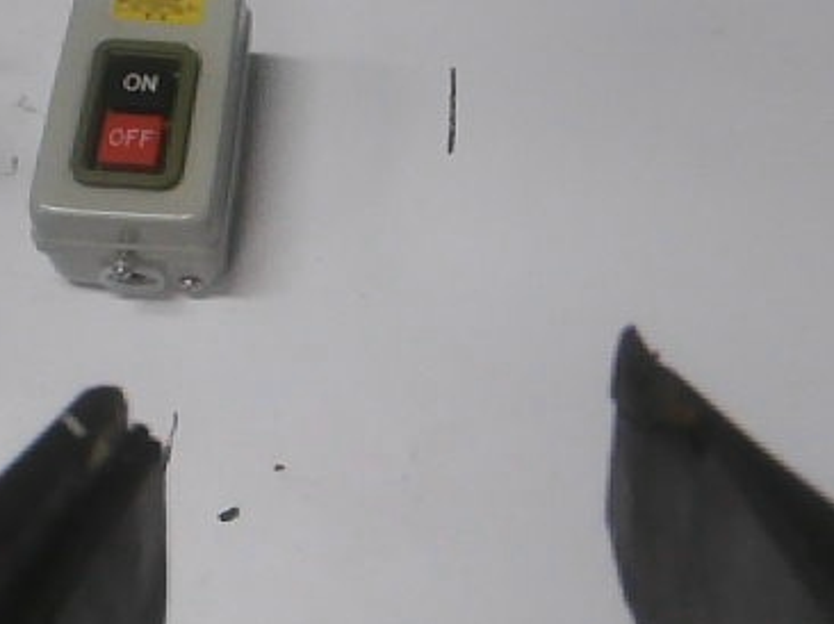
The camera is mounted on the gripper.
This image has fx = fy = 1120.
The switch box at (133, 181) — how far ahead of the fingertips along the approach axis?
20.9 cm
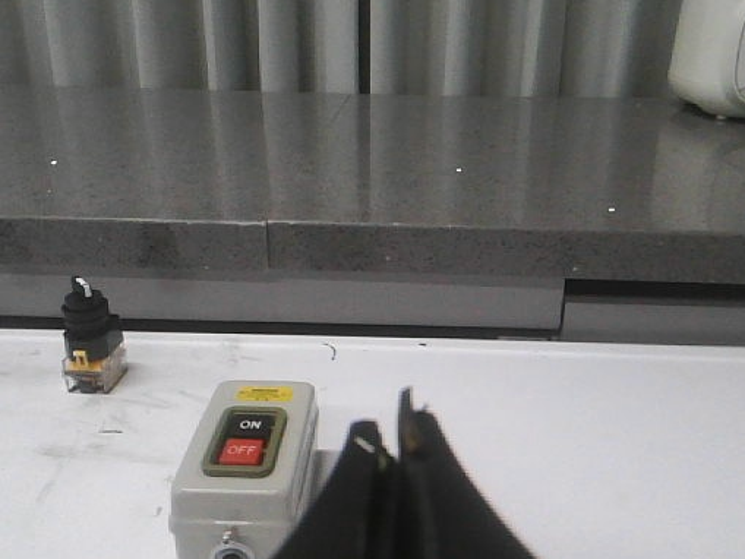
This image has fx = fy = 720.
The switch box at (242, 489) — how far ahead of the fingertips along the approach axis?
16.9 cm
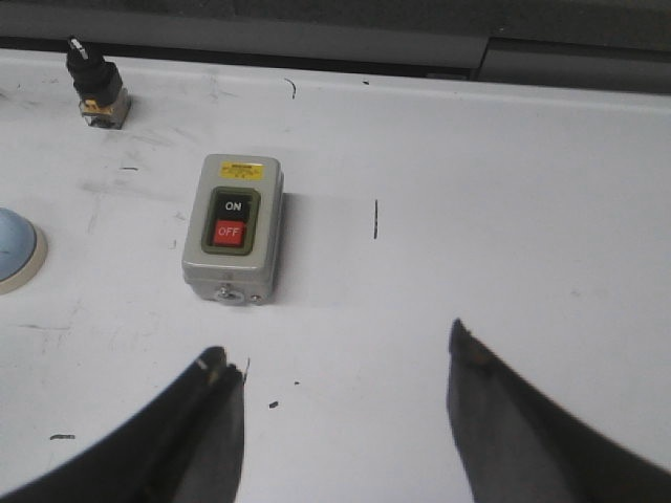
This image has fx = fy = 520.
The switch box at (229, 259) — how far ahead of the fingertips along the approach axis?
20.7 cm
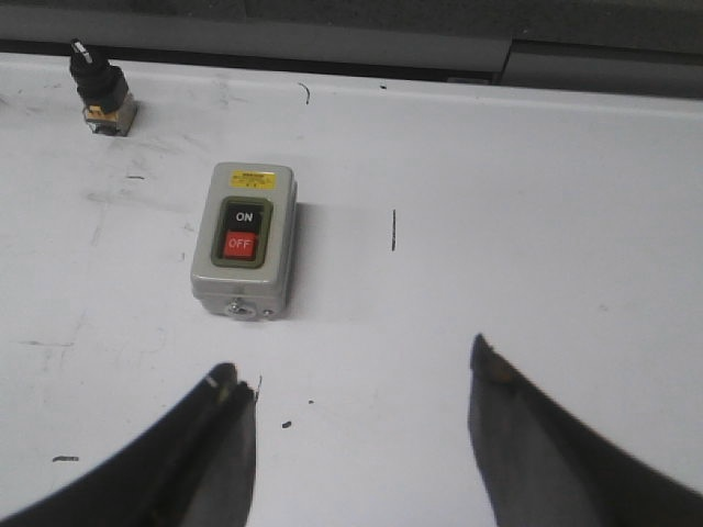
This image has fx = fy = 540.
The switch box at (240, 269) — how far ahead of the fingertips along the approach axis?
20.8 cm
